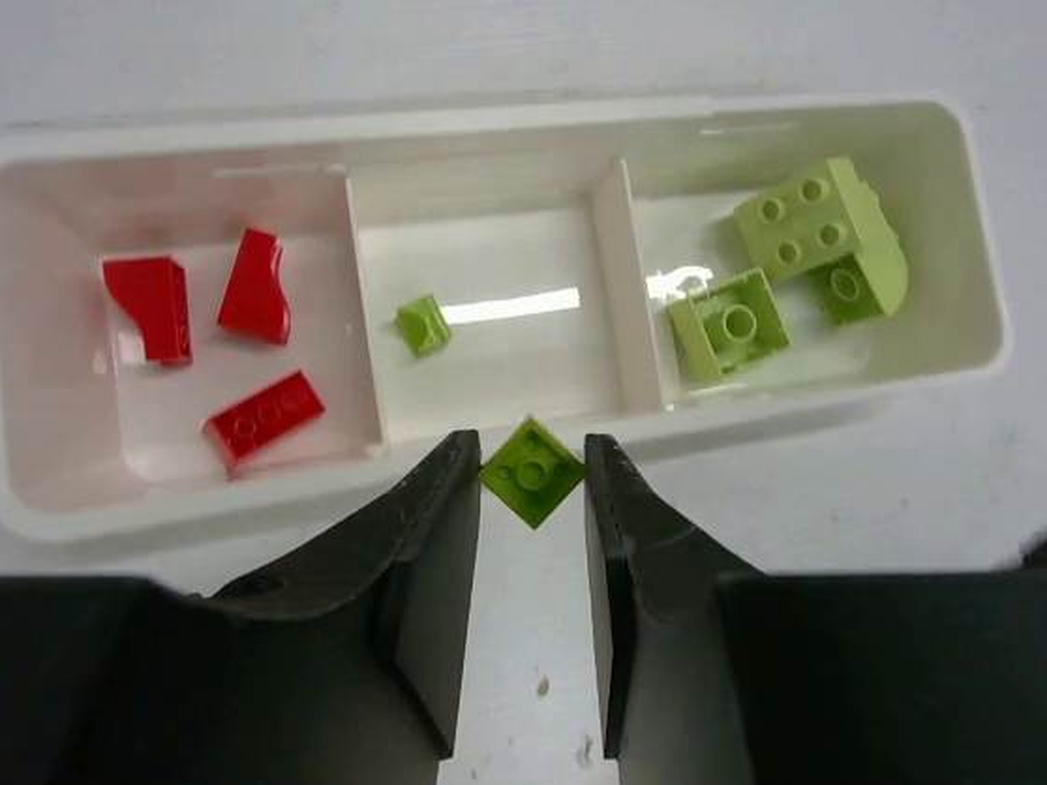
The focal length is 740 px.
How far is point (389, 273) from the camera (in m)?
0.25
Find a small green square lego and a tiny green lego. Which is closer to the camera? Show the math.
Small green square lego: at (531, 466), depth ≈ 14.6 cm
Tiny green lego: at (421, 323), depth ≈ 23.8 cm
Depths: 14.6 < 23.8
Closer to the camera: small green square lego
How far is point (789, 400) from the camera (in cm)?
22.2
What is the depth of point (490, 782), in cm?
24.8
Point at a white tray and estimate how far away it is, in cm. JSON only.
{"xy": [813, 397], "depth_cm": 22.5}
